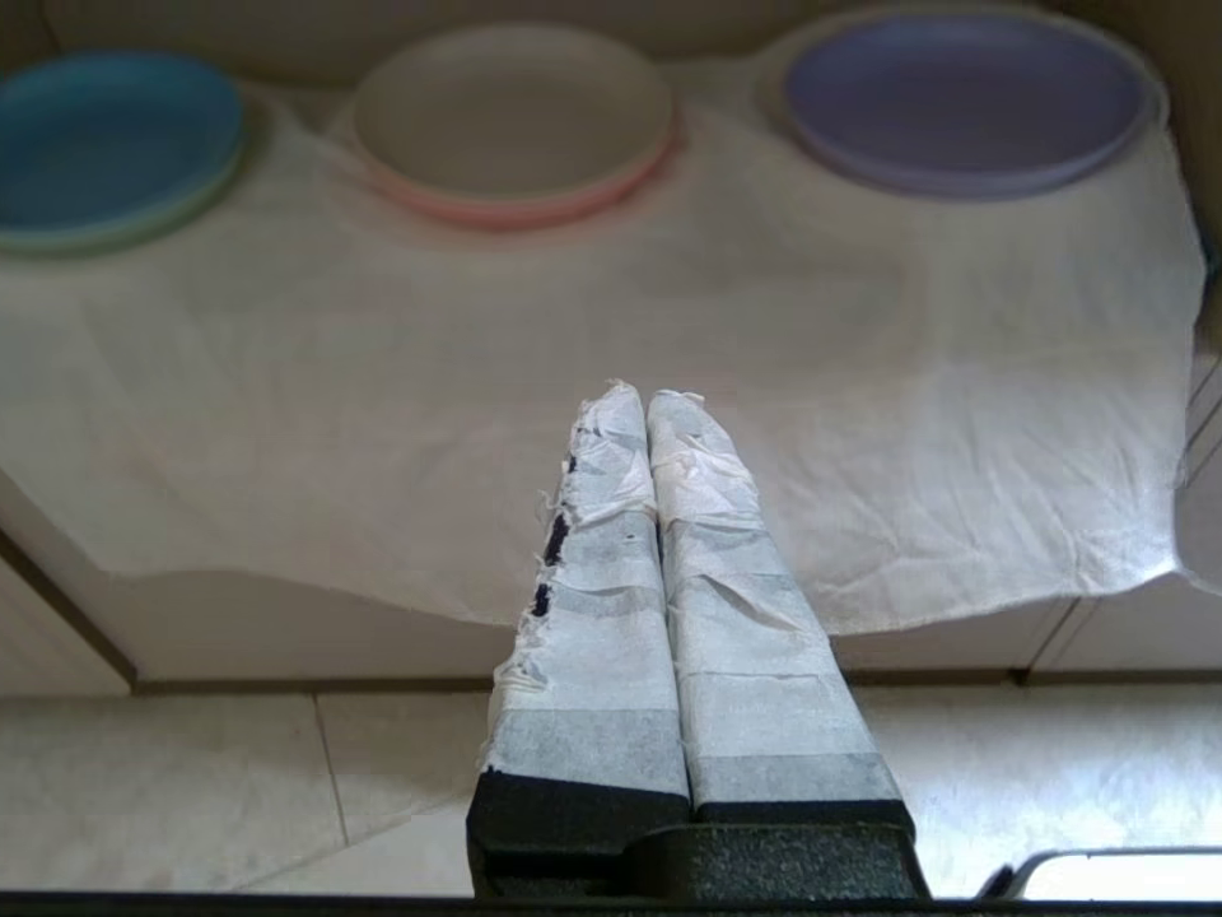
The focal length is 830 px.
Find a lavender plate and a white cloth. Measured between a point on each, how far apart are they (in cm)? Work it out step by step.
Lavender plate: pixel (950, 103), depth ≈ 51.4 cm
White cloth: pixel (265, 392), depth ≈ 45.1 cm
Gap across the image ≈ 44.7 cm
Depth gap = 51.4 − 45.1 = 6.3 cm
Distance = √(gap across the image² + depth gap²) = √(44.7² + 6.3²) = 45.1 cm
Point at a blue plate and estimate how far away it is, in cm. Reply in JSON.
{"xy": [79, 157], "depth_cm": 54.7}
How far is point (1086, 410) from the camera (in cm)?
45.3
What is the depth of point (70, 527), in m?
0.541
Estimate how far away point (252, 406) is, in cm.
45.0
